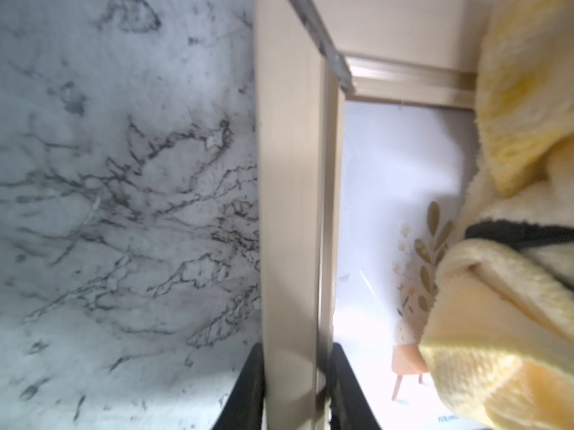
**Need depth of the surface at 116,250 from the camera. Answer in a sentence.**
In camera coordinates, the surface at 116,250 has a depth of 7.9 cm.

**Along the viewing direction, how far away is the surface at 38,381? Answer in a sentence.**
The camera is separated from the surface at 38,381 by 8.3 cm.

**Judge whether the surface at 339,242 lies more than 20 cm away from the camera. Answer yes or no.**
No.

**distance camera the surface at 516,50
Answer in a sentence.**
The camera is separated from the surface at 516,50 by 5.9 cm.

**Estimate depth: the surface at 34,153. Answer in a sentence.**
Along the camera's viewing axis, the surface at 34,153 is 6.8 cm out.

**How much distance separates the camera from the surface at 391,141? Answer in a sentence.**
From the lens, the surface at 391,141 is about 7.9 cm away.

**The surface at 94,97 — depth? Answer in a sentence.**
The distance from the camera to the surface at 94,97 is 6.8 cm.

